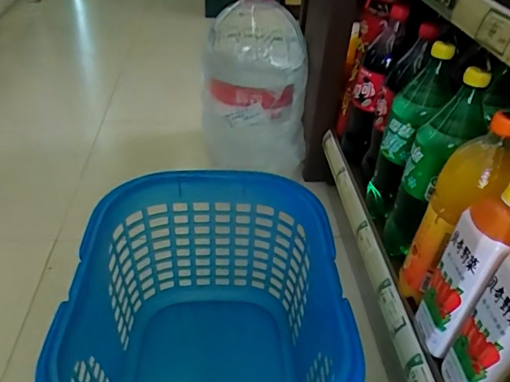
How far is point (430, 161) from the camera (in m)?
0.602
